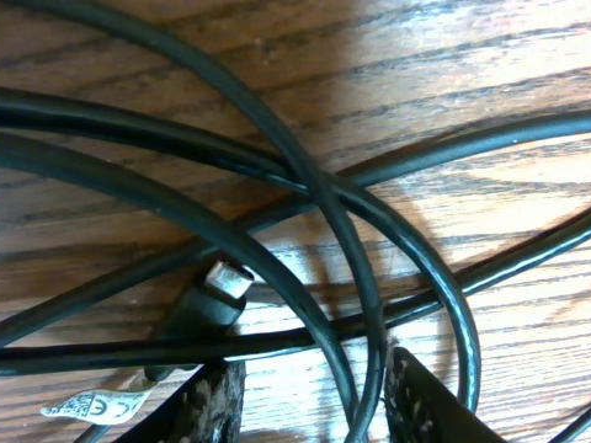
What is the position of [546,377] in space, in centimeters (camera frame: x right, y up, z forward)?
(7.3, -4.6, 11.2)

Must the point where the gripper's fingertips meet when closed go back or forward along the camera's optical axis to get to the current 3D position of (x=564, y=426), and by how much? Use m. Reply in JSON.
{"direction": "forward", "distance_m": 0.031}

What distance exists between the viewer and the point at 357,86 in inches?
2.62

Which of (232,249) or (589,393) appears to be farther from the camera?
(589,393)

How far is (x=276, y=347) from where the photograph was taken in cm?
8.9

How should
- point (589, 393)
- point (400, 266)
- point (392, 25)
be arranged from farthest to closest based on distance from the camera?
point (589, 393) > point (400, 266) > point (392, 25)

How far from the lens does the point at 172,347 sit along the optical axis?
0.282ft

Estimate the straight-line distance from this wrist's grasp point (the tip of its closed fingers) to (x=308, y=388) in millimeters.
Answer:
14

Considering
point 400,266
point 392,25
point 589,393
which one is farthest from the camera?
point 589,393

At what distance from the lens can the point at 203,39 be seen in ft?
0.202

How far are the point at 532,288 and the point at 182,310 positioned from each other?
0.081 metres

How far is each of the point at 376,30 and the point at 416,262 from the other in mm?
46

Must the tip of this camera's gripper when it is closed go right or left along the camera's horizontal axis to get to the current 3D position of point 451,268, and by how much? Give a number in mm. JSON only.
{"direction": "right", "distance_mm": 30}

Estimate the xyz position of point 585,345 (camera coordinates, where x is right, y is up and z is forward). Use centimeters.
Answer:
(8.1, -3.5, 10.6)

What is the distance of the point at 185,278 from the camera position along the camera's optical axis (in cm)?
8.3

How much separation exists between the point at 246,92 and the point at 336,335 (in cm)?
5.5

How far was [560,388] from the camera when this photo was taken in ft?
0.378

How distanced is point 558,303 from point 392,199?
57mm

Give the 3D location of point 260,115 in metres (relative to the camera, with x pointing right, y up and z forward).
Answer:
(-0.006, 0.017, 0.066)

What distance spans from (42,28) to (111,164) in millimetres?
21

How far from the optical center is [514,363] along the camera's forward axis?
107mm

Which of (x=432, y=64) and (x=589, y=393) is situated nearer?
(x=432, y=64)

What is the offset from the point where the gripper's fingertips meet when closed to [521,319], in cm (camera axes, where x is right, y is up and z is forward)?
(5.3, 0.9, 0.4)

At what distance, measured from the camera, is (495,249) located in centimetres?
8.6

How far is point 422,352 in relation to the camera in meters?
0.102

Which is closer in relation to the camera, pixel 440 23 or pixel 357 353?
pixel 440 23
